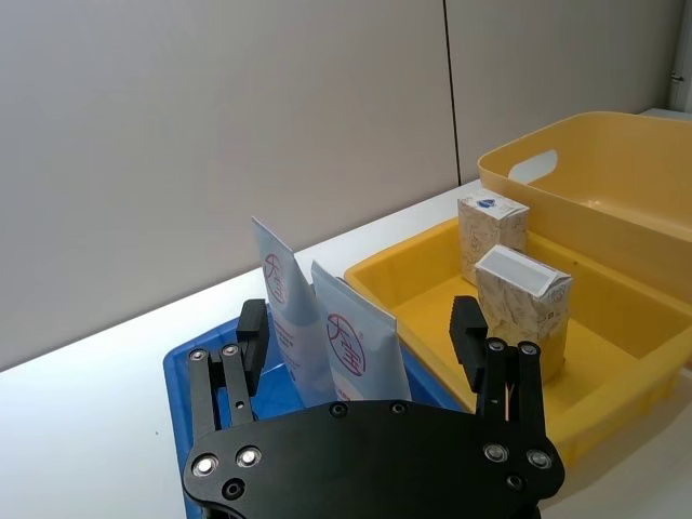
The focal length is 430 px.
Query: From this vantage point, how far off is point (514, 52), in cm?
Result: 63 centimetres
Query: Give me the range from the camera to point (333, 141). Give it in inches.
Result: 22 inches
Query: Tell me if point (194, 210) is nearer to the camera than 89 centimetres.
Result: yep
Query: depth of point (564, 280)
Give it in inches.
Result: 11 inches
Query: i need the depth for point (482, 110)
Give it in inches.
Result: 26 inches
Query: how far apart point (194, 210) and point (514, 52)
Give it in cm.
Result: 52 centimetres
